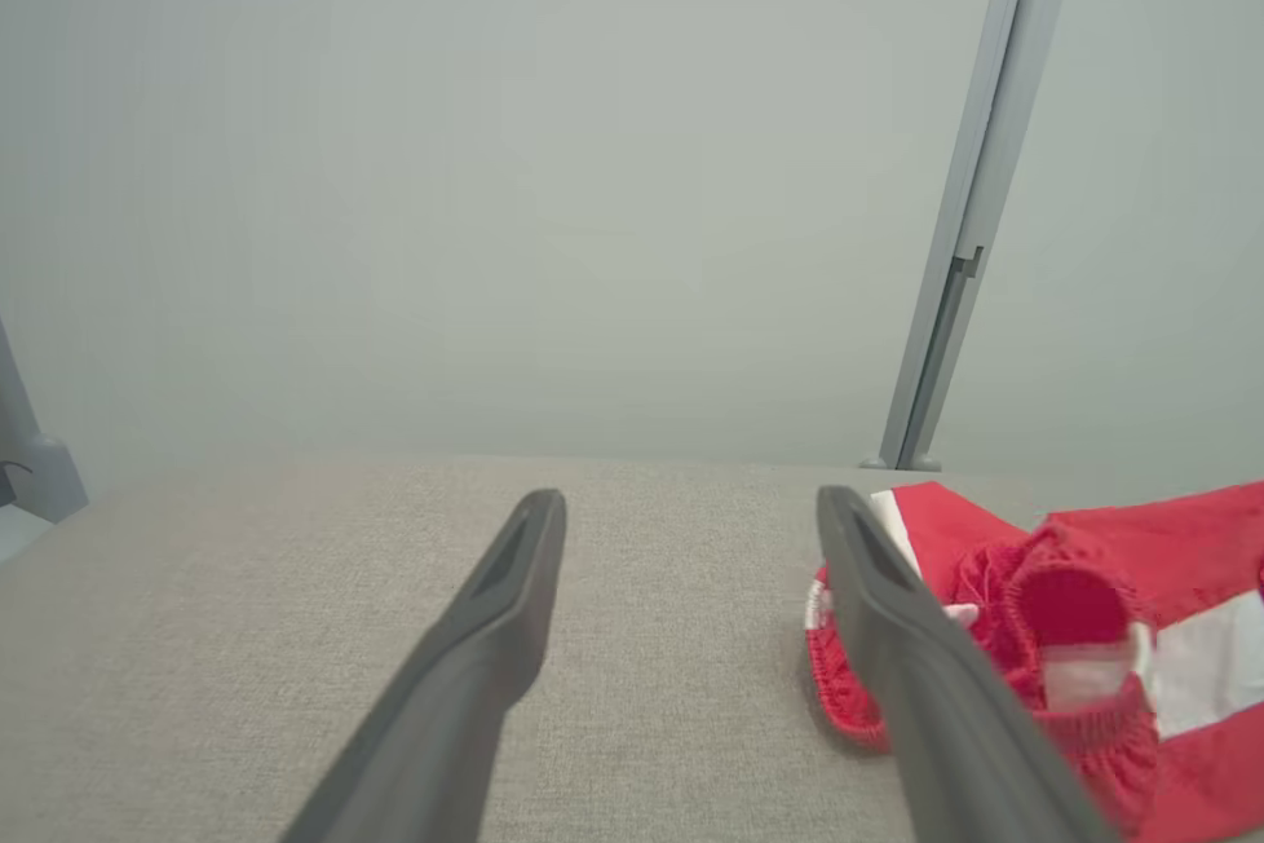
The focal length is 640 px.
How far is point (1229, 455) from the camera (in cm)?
84.9
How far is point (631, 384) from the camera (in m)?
0.712
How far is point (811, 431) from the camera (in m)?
0.767
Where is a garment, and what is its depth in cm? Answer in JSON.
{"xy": [1193, 622], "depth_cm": 24.6}
